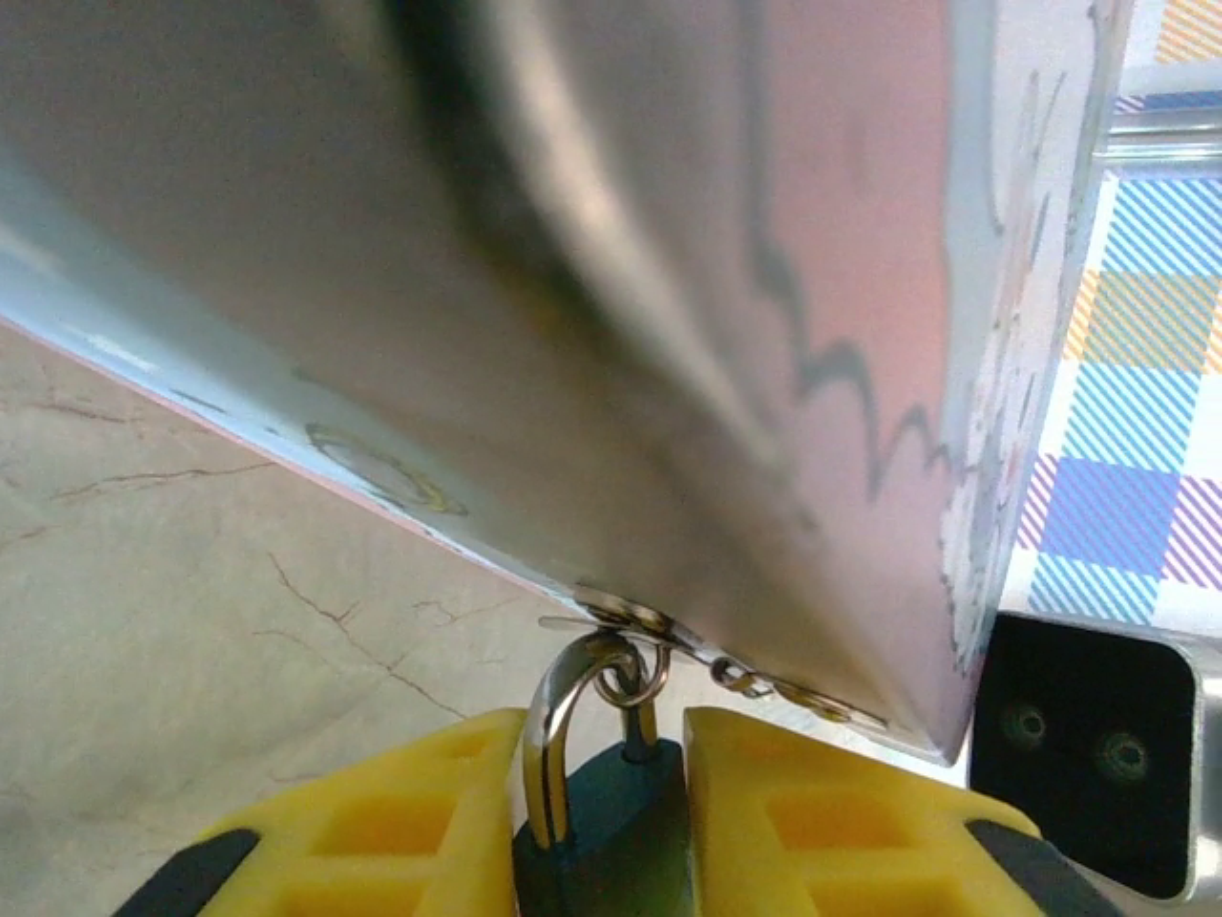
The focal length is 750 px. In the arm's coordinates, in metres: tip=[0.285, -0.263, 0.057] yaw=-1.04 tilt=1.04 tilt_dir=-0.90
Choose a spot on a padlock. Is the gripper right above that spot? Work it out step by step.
Padlock: at (615, 826)
Going straight down, the gripper lands at: (606, 744)
Error right in the picture ≈ -0.012 m
Error up in the picture ≈ 0.003 m
Picture right, in the arm's axes = (cos(yaw), sin(yaw)) = (cos(-1.04), sin(-1.04)) = (0.506, -0.862)
Picture up, in the arm's axes = (-sin(yaw), cos(yaw)) = (0.862, 0.506)
Move = error right × picture right + error up × picture up = -0.012 × (0.506, -0.862) + 0.003 × (0.862, 0.506) = (-0.003, 0.012) m
Target = tip + move = (0.285, -0.263) + (-0.003, 0.012) = (0.282, -0.251) m
Length of the move = √((-0.003)² + 0.012²) = 0.012 m
Lined up (within 0.02 m)? 0.012 < 0.02, so yes
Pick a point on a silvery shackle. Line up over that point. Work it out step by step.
Silvery shackle: at (554, 736)
Going straight down, the gripper lands at: (606, 744)
Error right in the picture ≈ -0.012 m
Error up in the picture ≈ 0.011 m
Picture right, in the arm's axes = (cos(yaw), sin(yaw)) = (cos(-1.04), sin(-1.04)) = (0.506, -0.862)
Picture up, in the arm's axes = (-sin(yaw), cos(yaw)) = (0.862, 0.506)
Move = error right × picture right + error up × picture up = -0.012 × (0.506, -0.862) + 0.011 × (0.862, 0.506) = (0.003, 0.016) m
Target = tip + move = (0.285, -0.263) + (0.003, 0.016) = (0.288, -0.247) m
Length of the move = √(0.003² + 0.016²) = 0.016 m
Lined up before the move (within 0.02 m)? 0.016 < 0.02, so yes
